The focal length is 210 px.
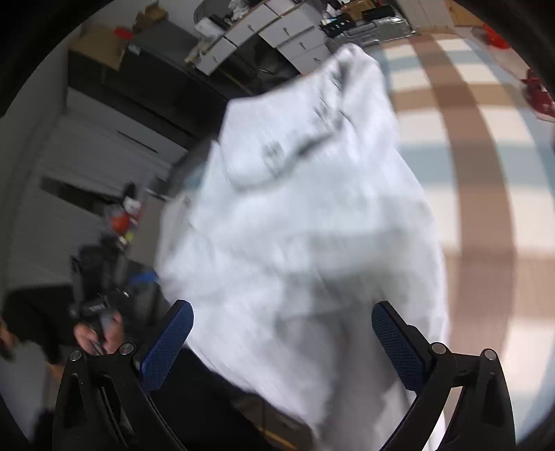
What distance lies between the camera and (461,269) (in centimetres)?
15.2

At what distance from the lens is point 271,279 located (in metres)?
0.27

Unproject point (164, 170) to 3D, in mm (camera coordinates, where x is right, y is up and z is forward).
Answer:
(-1756, 1009, 2773)

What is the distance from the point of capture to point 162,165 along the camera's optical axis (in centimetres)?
271.3

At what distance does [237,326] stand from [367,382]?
0.20 metres

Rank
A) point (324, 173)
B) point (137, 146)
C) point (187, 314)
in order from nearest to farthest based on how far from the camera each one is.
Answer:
1. point (187, 314)
2. point (324, 173)
3. point (137, 146)

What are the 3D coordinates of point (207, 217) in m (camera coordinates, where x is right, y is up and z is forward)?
(-0.131, 0.036, 0.365)

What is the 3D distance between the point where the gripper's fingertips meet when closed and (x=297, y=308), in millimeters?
119

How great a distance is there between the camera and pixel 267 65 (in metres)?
1.24

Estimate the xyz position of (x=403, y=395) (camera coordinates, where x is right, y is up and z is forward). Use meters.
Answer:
(0.111, -0.143, 0.130)

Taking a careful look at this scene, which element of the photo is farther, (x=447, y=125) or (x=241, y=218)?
(x=241, y=218)

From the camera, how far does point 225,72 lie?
1.33 metres

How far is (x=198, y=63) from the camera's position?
1131mm

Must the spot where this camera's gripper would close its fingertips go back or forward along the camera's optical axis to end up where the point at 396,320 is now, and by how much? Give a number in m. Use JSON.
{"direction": "back", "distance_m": 0.045}

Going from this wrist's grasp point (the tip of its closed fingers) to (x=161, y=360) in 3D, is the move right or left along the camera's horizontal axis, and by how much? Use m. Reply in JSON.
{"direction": "left", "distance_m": 0.052}

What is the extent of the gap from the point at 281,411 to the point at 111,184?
129.62 inches

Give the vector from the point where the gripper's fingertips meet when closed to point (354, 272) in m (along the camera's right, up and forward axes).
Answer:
(0.074, 0.002, 0.077)

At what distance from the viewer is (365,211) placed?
21.1 centimetres

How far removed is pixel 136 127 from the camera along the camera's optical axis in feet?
6.43

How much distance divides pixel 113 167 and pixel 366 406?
10.987 feet

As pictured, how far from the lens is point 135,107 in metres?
1.62

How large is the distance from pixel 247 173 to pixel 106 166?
3054 mm

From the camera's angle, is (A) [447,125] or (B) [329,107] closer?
(A) [447,125]

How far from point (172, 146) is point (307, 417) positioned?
3000 mm

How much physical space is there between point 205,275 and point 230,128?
1.000ft

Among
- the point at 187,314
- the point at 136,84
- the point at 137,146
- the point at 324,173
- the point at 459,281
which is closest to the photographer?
the point at 187,314

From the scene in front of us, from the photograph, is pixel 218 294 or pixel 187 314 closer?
pixel 187 314
